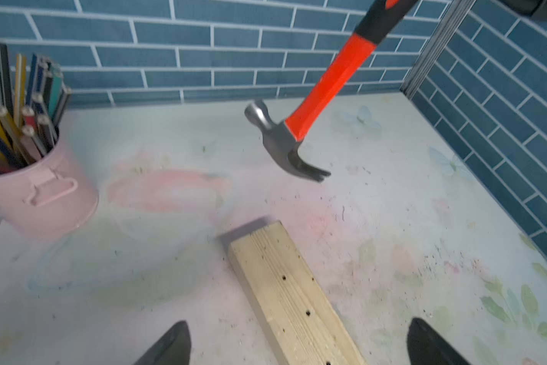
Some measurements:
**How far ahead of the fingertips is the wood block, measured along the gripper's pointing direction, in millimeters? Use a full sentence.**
Along the tool axis, the wood block sits beyond the tool tip by 114 millimeters.

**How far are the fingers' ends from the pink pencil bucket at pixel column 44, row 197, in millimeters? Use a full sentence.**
The distance from the fingertips to the pink pencil bucket is 334 millimeters.

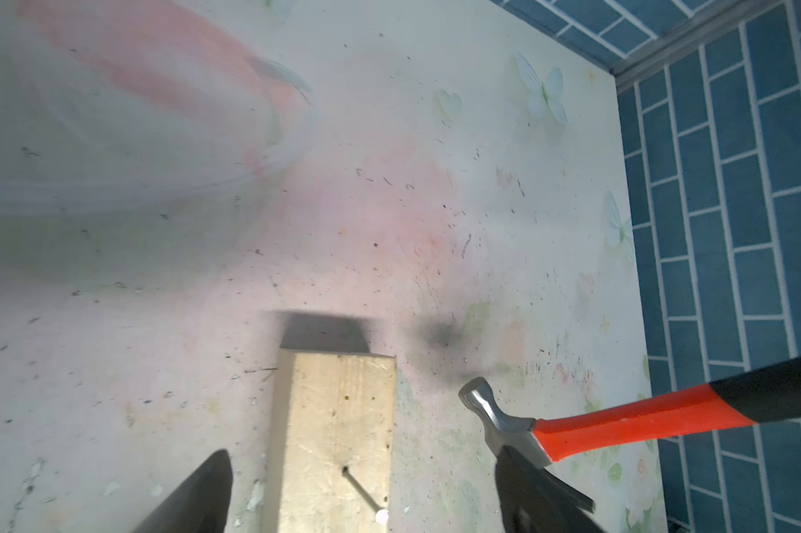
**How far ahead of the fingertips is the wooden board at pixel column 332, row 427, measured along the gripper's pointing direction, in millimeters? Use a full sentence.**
Along the tool axis, the wooden board sits beyond the tool tip by 75 millimeters.

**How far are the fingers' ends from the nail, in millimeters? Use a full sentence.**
The distance from the fingertips to the nail is 148 millimeters.

